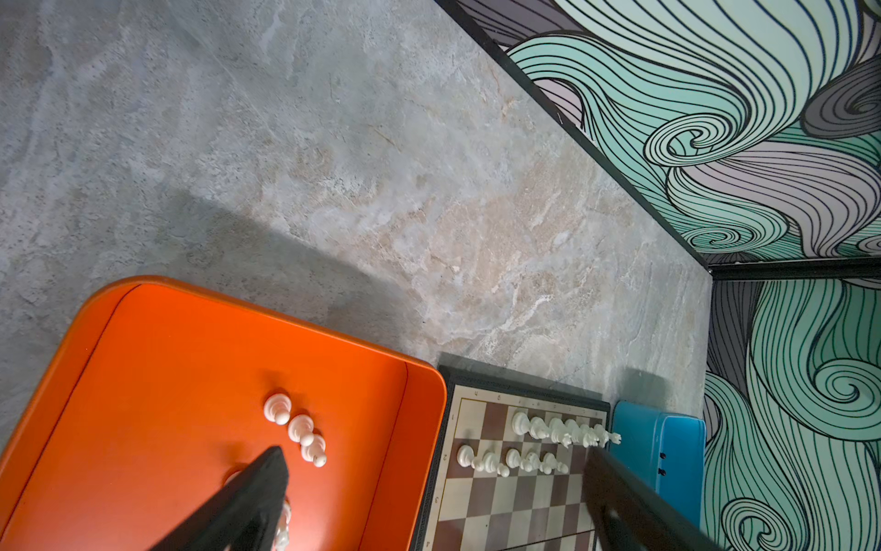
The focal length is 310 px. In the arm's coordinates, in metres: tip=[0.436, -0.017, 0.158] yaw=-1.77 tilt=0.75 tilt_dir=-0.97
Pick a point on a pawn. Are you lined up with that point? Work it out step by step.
Pawn: pixel (313, 452)
Going straight down, the gripper lands at: (316, 371)
Offset right in the picture ≈ -0.003 m
Offset up in the picture ≈ -0.045 m
Picture right, in the arm's axes = (cos(yaw), sin(yaw)) = (cos(-1.77), sin(-1.77)) = (-0.198, -0.980)
Picture up, in the arm's axes = (-sin(yaw), cos(yaw)) = (0.980, -0.198)
Move = offset right · picture right + offset up · picture up = -0.003 · (-0.198, -0.980) + (-0.045) · (0.980, -0.198) = (-0.044, 0.012) m
New position = tip + move = (0.436, -0.017) + (-0.044, 0.012) = (0.392, -0.005) m
Length of the move = √((-0.044)² + 0.012²) = 0.046 m
Lined up (within 0.02 m)? 0.046 ≥ 0.02, so no
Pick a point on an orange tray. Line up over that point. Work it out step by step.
Orange tray: pixel (142, 419)
Going straight down, the gripper lands at: (316, 371)
Offset right in the picture ≈ -0.089 m
Offset up in the picture ≈ -0.013 m
Picture right, in the arm's axes = (cos(yaw), sin(yaw)) = (cos(-1.77), sin(-1.77)) = (-0.198, -0.980)
Picture up, in the arm's axes = (-sin(yaw), cos(yaw)) = (0.980, -0.198)
Move = offset right · picture right + offset up · picture up = -0.089 · (-0.198, -0.980) + (-0.013) · (0.980, -0.198) = (0.005, 0.090) m
New position = tip + move = (0.436, -0.017) + (0.005, 0.090) = (0.441, 0.073) m
Length of the move = √(0.005² + 0.090²) = 0.090 m
Lined up already (within 0.02 m)? 0.090 ≥ 0.02, so no
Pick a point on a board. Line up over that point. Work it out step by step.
Board: pixel (487, 511)
Going straight down, the gripper lands at: (316, 371)
Offset right in the picture ≈ 0.153 m
Offset up in the picture ≈ -0.136 m
Picture right, in the arm's axes = (cos(yaw), sin(yaw)) = (cos(-1.77), sin(-1.77)) = (-0.198, -0.980)
Picture up, in the arm's axes = (-sin(yaw), cos(yaw)) = (0.980, -0.198)
Move = offset right · picture right + offset up · picture up = 0.153 · (-0.198, -0.980) + (-0.136) · (0.980, -0.198) = (-0.164, -0.123) m
New position = tip + move = (0.436, -0.017) + (-0.164, -0.123) = (0.272, -0.140) m
Length of the move = √((-0.164)² + (-0.123)²) = 0.205 m
Lined up already (within 0.02 m)? 0.205 ≥ 0.02, so no
